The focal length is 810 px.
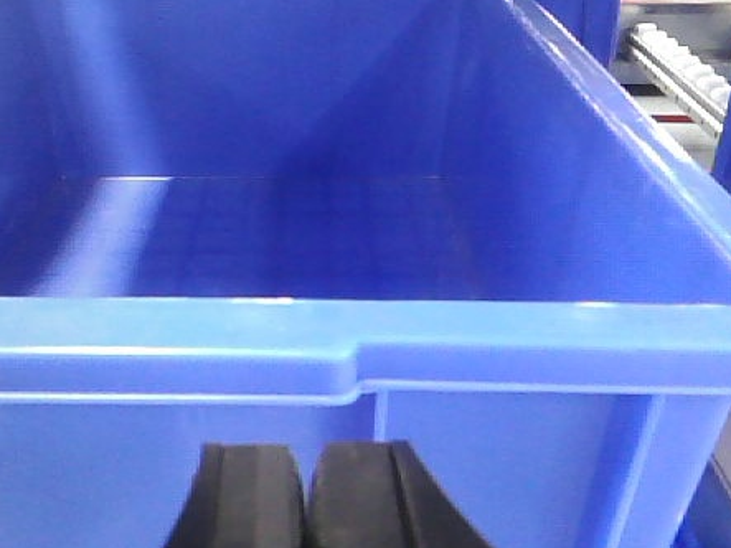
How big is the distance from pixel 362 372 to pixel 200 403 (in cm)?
3.9

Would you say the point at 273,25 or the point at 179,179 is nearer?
the point at 273,25

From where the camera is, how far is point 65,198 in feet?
2.02

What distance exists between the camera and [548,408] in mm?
218

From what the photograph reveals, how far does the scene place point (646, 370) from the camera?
0.19 meters

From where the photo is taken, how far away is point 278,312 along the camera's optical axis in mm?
193

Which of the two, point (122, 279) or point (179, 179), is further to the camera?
point (179, 179)

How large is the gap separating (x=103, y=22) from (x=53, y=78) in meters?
0.06

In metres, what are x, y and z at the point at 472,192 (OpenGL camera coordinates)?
(0.071, 0.055, -0.553)

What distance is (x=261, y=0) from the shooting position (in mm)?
598

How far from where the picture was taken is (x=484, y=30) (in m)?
0.54

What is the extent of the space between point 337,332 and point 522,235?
0.26 meters

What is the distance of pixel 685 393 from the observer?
0.698ft

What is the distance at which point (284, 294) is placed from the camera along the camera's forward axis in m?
0.51

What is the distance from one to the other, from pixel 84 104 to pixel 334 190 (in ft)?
0.68

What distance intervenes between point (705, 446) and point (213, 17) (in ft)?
1.60

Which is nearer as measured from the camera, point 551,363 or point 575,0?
point 551,363

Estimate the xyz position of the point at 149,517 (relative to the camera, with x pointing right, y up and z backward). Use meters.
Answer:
(-0.062, -0.069, -0.230)

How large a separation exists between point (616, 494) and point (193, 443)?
0.12m

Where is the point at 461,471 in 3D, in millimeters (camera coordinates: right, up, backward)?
(26, -54, -228)

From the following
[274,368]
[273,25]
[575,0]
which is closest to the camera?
[274,368]

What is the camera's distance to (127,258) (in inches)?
21.29

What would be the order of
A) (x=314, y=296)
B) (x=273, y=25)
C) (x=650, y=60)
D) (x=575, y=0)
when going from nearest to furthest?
(x=314, y=296) → (x=273, y=25) → (x=575, y=0) → (x=650, y=60)
